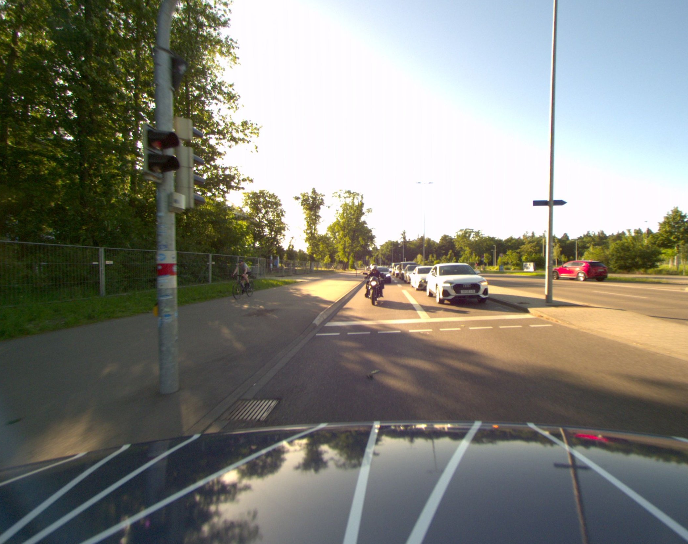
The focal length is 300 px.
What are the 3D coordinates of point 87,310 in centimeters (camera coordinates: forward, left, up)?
(931, 710, -108)

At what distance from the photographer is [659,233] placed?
26160 millimetres

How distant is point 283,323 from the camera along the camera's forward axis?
847 centimetres

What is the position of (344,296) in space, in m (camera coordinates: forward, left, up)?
(14.92, -0.12, -1.19)

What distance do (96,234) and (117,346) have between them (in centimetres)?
942

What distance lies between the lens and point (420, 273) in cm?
1947

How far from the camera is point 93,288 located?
510 inches

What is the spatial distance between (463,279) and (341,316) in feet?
15.3

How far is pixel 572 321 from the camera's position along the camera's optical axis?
6.90m

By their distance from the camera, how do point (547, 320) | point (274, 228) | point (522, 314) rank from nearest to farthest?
point (547, 320), point (522, 314), point (274, 228)

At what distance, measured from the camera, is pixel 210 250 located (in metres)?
21.1

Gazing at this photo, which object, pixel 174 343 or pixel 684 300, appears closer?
pixel 174 343

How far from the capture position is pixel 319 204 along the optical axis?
75359 millimetres

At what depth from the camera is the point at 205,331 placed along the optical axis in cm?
777

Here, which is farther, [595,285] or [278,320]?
[595,285]

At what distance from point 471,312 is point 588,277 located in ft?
59.3

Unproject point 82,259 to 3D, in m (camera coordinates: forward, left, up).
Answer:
(12.65, 9.82, 0.46)

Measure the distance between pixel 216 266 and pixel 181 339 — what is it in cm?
1691

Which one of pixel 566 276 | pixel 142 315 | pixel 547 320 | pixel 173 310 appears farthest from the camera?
pixel 566 276

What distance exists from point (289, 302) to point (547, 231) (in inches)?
391

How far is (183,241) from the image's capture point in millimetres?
18264

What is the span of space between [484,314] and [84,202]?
50.8 feet

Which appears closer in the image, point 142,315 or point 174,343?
point 174,343
